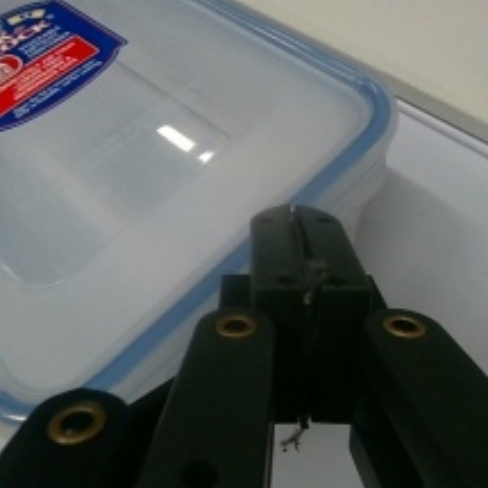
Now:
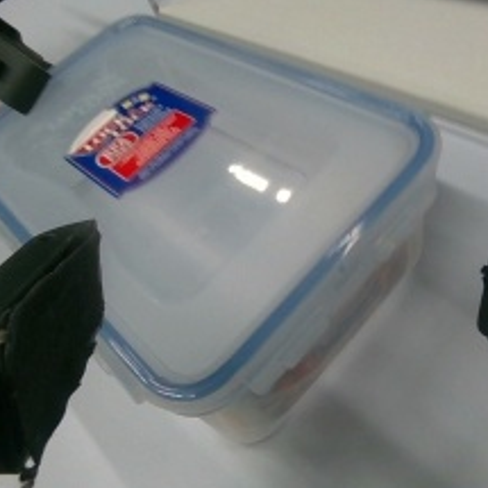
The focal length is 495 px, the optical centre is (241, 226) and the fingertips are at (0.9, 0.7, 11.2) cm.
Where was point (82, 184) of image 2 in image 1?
out of view
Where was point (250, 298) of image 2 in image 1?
[147, 285]
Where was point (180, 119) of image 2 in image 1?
[79, 46]
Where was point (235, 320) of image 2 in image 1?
[122, 313]
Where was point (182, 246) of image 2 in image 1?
[58, 211]
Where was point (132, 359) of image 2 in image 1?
out of view
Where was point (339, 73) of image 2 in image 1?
[286, 27]
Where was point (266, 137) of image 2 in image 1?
[187, 84]
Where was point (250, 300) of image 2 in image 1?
[146, 288]
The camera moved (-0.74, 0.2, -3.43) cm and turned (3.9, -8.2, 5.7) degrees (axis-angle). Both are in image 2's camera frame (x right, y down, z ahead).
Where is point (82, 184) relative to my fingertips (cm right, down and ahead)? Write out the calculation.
In image 1: out of view, so can't triangulate
Estimated depth ≈ 18.7 cm
Right of the camera = (x − centre x) × depth / focal length = (82 − 241) × 18.7 / 495 = -6.0 cm
Down from the camera = (y − centre y) × depth / focal length = (184 − 226) × 18.7 / 495 = -1.6 cm
Offset = (right, down, depth) − fingertips = (-6.0, -1.6, 18.7) − (0.9, 0.7, 11.2) = (-6.9, -2.3, 7.5) cm
Between the fingers? no
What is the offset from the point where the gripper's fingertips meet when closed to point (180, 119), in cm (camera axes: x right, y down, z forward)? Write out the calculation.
In image 1: (79, 46)
Lens distortion: small
Without the rotation = (79, 46) rotated by (-3.9, 8.2, -5.7) degrees = (143, 102)
Disparity in x = 143 − 180 = -37 px
Pixels from centre = 143 − 241 = -98 px
Depth = (focal length × move right − pixels from centre × move ahead) / disparity = (495 × (-0.74) − (-98) × (-3.43)) / (-37) = (-366.3 − 336.14) / (-37) = -702.44 / (-37) = 19.0 cm
Right of the camera = (x − centre x) × depth / focal length = (180 − 241) × 19.0 / 495 = -2.3 cm
Down from the camera = (y − centre y) × depth / focal length = (119 − 226) × 19.0 / 495 = -4.1 cm
Offset = (right, down, depth) − fingertips = (-2.3, -4.1, 19.0) − (0.9, 0.7, 11.2) = (-3.2, -4.8, 7.8) cm
Between the fingers? no
